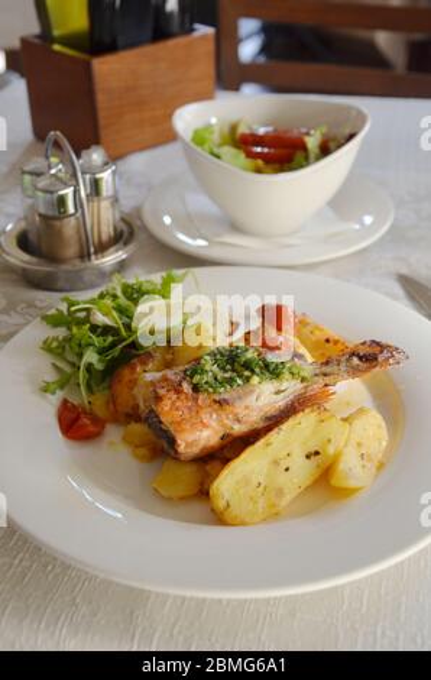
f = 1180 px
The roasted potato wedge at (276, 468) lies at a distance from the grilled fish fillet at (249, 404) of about 53mm.
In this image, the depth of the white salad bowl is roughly 892mm.
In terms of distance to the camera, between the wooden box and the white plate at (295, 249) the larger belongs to the wooden box.
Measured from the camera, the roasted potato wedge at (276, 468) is 680mm away.
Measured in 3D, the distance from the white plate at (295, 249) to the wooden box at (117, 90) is 269mm.
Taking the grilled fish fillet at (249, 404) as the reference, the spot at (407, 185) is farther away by 339mm.
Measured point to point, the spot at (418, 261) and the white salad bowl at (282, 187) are 127mm apart.
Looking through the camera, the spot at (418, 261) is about 929mm away.
